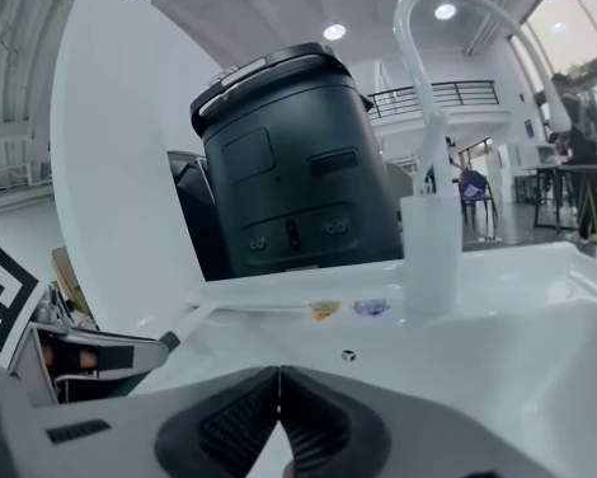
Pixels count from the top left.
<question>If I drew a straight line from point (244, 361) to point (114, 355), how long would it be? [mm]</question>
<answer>About 176 mm.</answer>
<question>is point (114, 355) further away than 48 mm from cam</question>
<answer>Yes.</answer>
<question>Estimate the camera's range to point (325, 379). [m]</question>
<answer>About 0.076 m.</answer>
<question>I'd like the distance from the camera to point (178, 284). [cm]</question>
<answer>About 37.2 cm.</answer>
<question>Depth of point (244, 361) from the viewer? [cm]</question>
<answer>About 22.7 cm.</answer>
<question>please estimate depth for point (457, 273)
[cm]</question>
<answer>About 15.0 cm.</answer>
